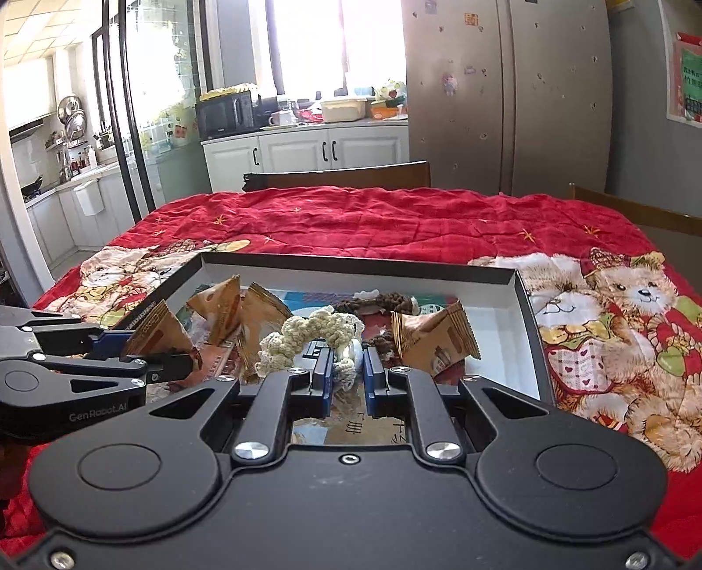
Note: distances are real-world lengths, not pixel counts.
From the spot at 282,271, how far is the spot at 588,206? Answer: 51.3 centimeters
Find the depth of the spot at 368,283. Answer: 29.0 centimeters
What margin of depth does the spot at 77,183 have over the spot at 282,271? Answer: 188.8 centimeters
